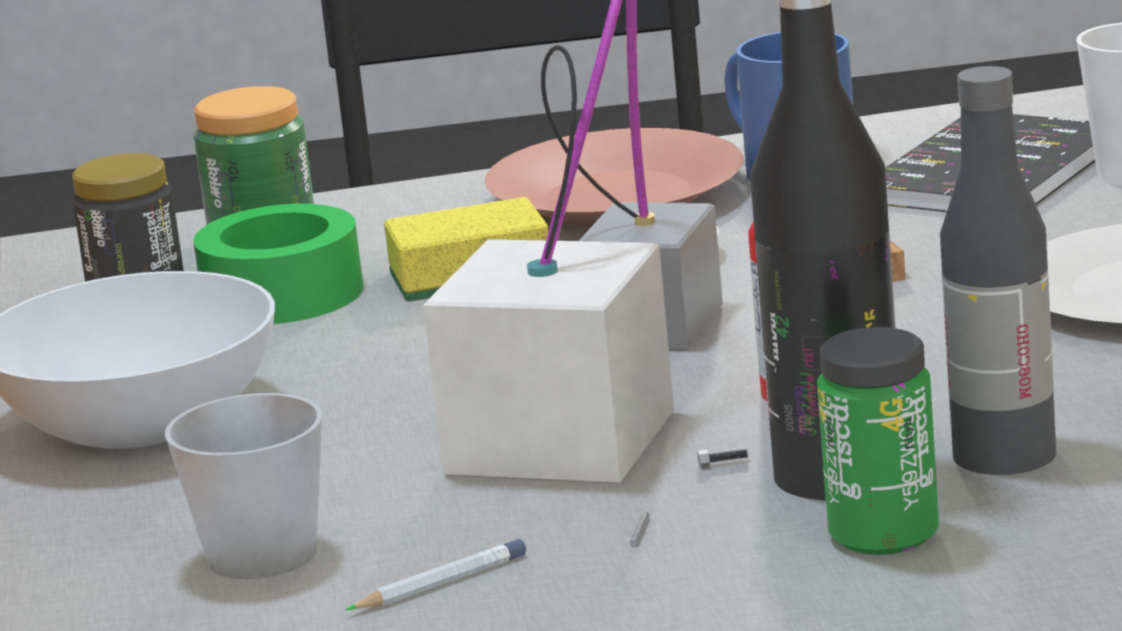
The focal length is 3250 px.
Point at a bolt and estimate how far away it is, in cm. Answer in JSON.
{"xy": [720, 456], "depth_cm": 191.5}
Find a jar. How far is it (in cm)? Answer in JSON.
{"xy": [251, 150], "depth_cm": 231.1}
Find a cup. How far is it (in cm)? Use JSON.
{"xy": [252, 480], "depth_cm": 179.7}
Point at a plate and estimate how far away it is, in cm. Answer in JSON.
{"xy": [610, 163], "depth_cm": 245.0}
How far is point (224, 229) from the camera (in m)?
2.264
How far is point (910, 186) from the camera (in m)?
2.314
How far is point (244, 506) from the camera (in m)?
1.805
